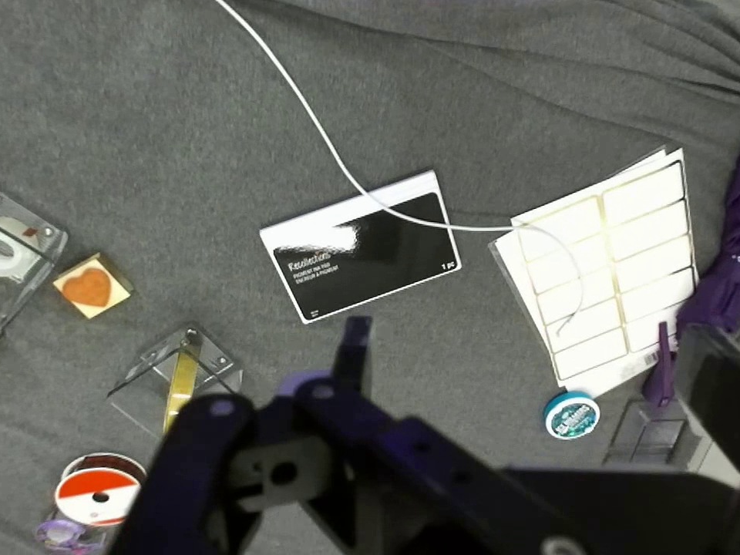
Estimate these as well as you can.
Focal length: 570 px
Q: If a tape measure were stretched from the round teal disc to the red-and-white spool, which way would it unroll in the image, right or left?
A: left
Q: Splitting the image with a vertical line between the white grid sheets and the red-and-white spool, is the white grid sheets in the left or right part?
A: right
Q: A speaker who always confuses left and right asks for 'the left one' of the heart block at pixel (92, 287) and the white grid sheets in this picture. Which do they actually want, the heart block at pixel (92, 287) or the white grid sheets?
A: the white grid sheets
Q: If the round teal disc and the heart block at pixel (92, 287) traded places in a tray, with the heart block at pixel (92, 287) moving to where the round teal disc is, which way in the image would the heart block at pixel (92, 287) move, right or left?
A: right
